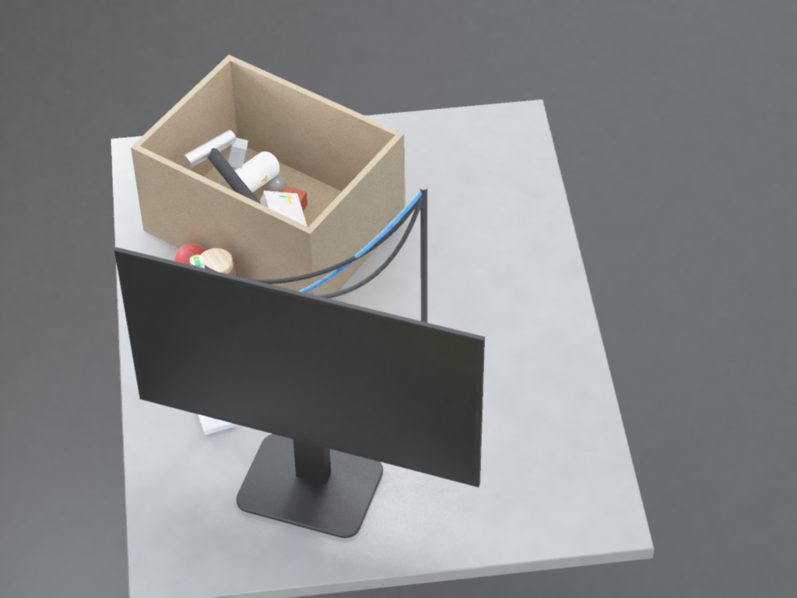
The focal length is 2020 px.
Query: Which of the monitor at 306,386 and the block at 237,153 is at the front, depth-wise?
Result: That would be the monitor.
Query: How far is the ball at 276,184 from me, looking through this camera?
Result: It's roughly 13 ft from the lens.
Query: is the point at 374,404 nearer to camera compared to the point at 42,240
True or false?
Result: True.
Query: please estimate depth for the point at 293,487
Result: Depth: 11 ft.
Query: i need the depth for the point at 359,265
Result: Maybe 12 ft.
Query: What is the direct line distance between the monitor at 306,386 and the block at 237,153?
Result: My estimate is 2 ft.
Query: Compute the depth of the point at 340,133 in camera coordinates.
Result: 12 ft.
